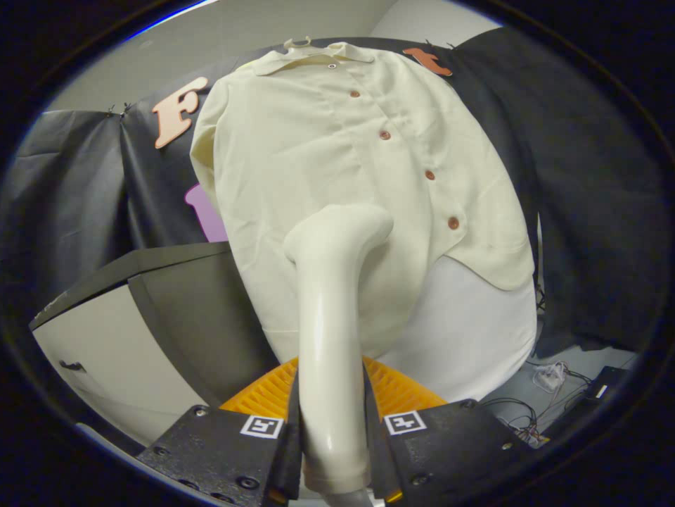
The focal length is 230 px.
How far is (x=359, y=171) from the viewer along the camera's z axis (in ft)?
0.869

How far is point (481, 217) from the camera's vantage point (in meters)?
0.263

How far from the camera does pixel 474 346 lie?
25.1cm

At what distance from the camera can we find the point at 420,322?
0.259 metres

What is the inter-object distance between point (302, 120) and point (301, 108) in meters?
0.026

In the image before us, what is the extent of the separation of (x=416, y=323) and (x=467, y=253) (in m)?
0.122

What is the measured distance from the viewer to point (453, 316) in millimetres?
258

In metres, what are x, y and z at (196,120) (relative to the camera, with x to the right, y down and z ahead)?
(-0.468, -0.523, 0.536)

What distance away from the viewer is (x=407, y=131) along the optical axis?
269 millimetres

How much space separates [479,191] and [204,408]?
1.192 feet

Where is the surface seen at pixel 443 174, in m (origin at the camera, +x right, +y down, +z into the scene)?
(0.142, -0.122, 0.270)

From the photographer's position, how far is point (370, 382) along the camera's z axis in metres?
0.100

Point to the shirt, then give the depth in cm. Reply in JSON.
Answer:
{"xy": [330, 162], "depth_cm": 26.2}

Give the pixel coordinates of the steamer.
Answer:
[332, 296]

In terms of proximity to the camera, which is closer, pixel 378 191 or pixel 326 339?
pixel 326 339

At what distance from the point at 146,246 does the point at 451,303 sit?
803 millimetres

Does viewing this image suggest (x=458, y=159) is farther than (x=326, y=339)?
Yes

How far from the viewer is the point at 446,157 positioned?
0.886ft
